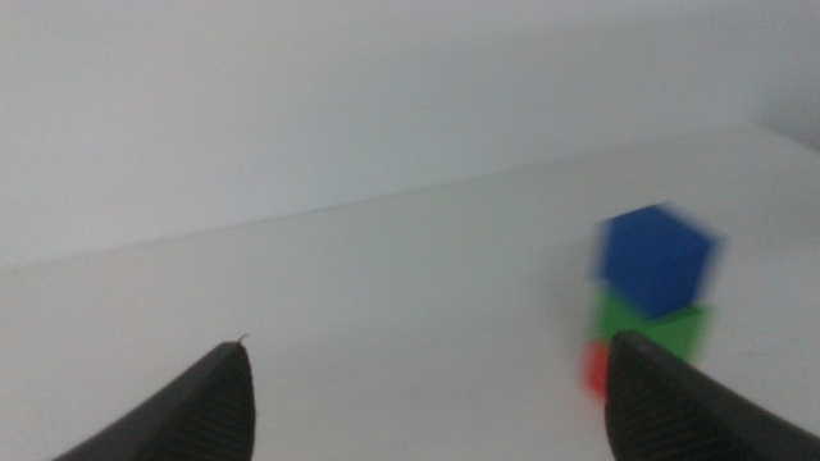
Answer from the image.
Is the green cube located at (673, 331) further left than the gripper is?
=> No
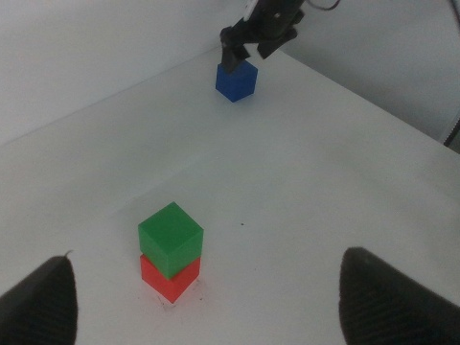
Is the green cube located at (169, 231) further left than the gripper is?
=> Yes
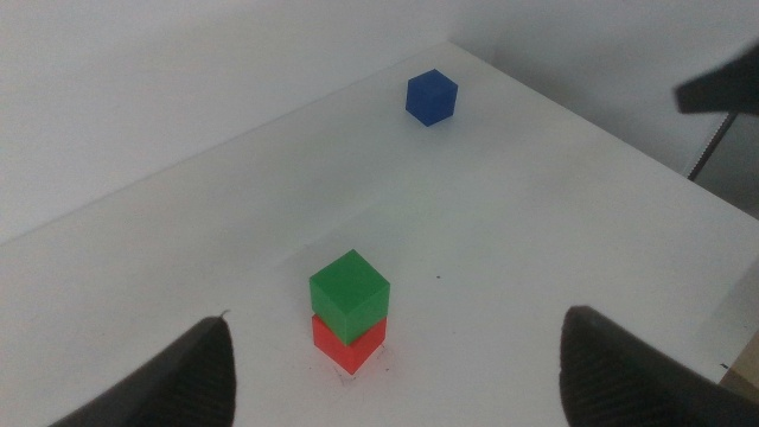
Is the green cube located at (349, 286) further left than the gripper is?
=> Yes
